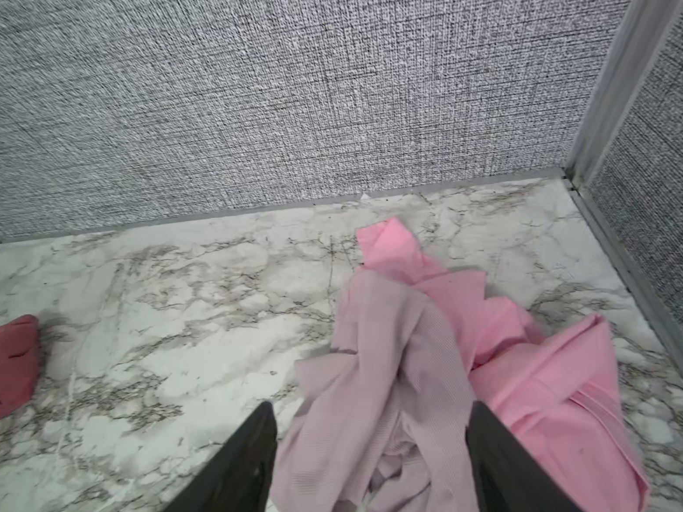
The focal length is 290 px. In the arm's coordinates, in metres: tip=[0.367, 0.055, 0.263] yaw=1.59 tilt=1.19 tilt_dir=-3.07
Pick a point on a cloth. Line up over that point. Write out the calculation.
Cloth: at (381, 419)
Where the gripper would land: (403, 481)
Error right in the image ≈ -0.014 m
Error up in the image ≈ 0.037 m
Image right, in the arm's axes = (cos(yaw), sin(yaw)) = (cos(1.59), sin(1.59)) = (-0.019, 1.000)
Image up, in the arm's axes = (-sin(yaw), cos(yaw)) = (-1.000, -0.019)
Move = error right × image right + error up × image up = -0.014 × (-0.019, 1.000) + 0.037 × (-1.000, -0.019) = (-0.037, -0.015) m
New position = tip + move = (0.367, 0.055) + (-0.037, -0.015) = (0.330, 0.040) m
Distance to move = √((-0.037)² + (-0.015)²) = 0.040 m
Lined up before moving (within 0.02 m)? 0.040 ≥ 0.02, so no
